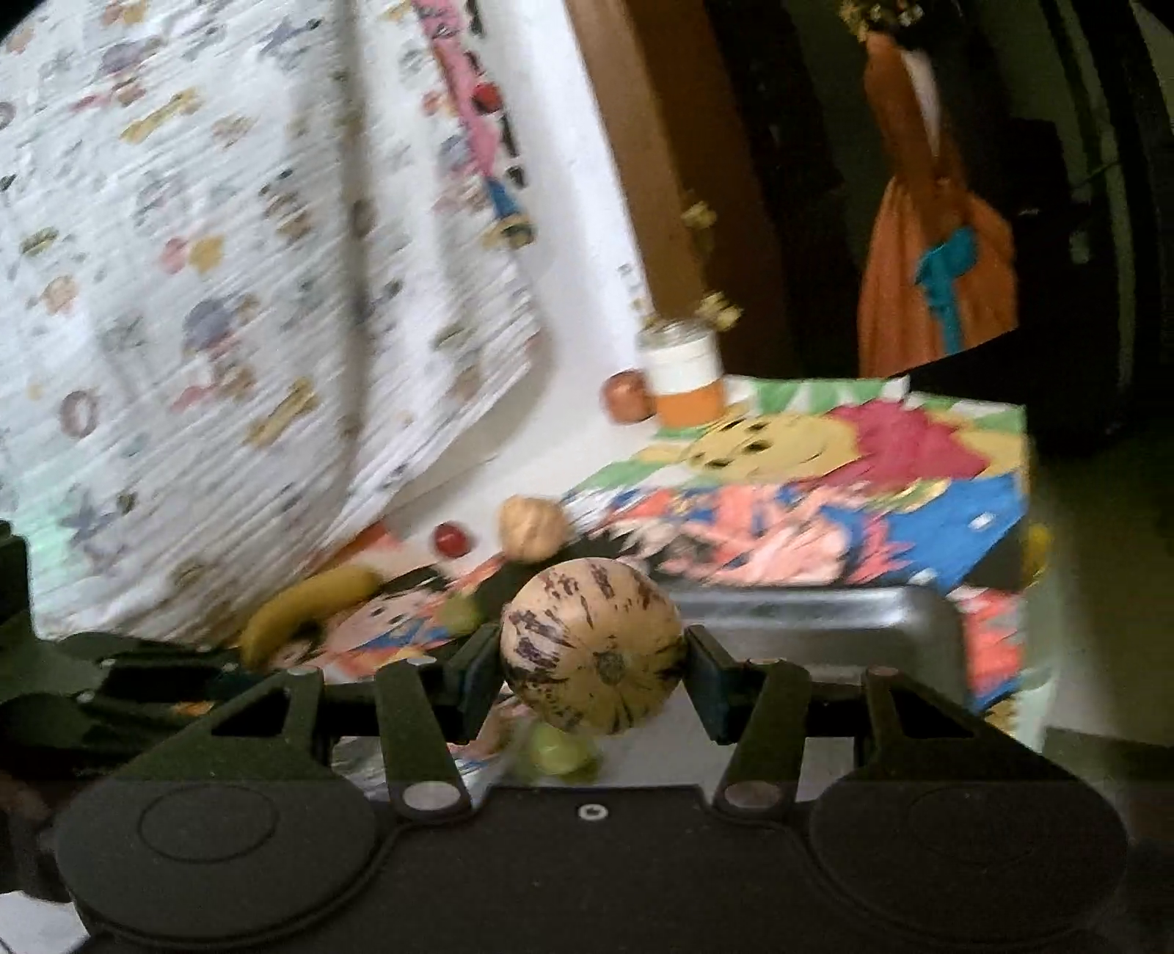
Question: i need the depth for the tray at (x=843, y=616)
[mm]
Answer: approx. 257 mm

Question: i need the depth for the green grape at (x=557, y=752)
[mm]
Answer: approx. 224 mm

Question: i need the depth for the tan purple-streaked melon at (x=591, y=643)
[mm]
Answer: approx. 119 mm

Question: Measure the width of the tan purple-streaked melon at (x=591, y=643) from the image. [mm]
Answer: approx. 43 mm

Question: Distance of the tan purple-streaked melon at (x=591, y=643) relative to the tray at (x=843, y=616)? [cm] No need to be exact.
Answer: approx. 19 cm

